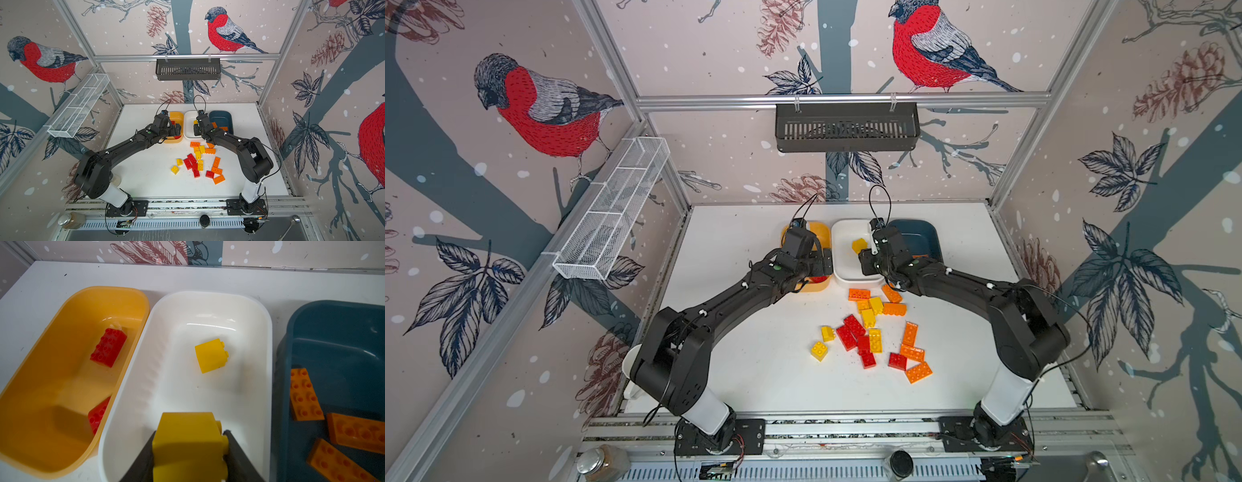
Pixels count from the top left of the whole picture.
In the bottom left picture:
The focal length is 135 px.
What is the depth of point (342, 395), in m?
0.180
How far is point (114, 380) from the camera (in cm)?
23.2
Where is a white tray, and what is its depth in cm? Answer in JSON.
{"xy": [208, 303], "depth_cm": 21.2}
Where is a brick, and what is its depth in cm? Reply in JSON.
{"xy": [188, 447], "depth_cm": 7.3}
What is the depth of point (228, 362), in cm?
21.7
